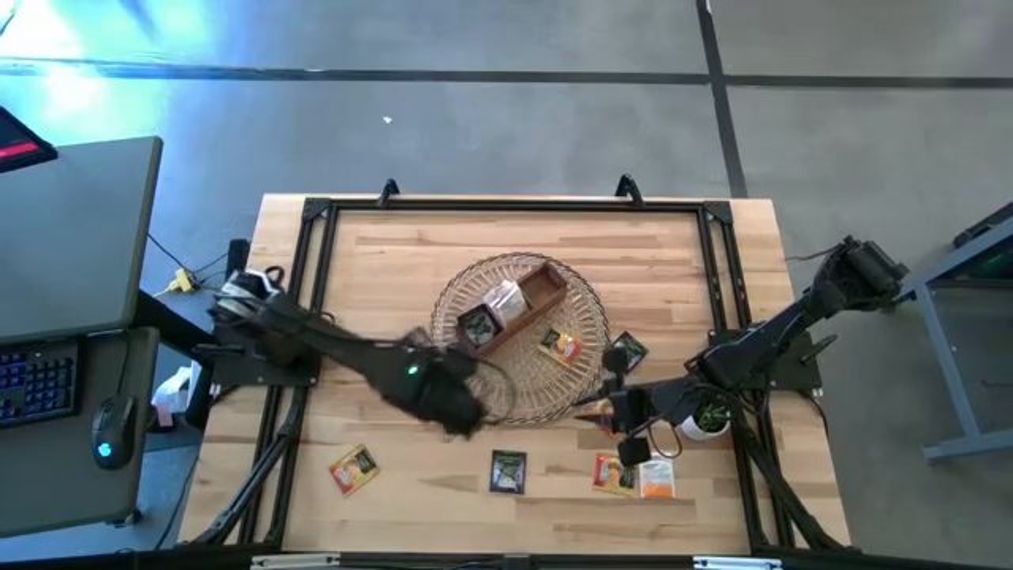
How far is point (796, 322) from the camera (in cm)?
70.3
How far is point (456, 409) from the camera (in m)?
0.692
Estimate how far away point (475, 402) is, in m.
0.709
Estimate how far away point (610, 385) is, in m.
0.832
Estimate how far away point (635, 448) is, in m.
0.796
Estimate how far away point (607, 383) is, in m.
0.834
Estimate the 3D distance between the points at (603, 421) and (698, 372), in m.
0.175
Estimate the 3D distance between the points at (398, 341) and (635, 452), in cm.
42.0
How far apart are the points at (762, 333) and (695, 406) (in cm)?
14.8
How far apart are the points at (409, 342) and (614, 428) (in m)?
0.363
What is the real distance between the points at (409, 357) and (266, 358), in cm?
39.5
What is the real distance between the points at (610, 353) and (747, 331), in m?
0.269
